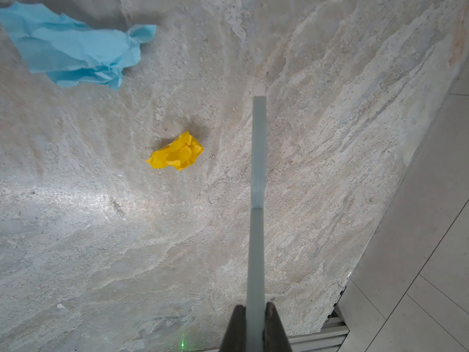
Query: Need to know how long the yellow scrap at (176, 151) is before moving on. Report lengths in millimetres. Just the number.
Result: 45
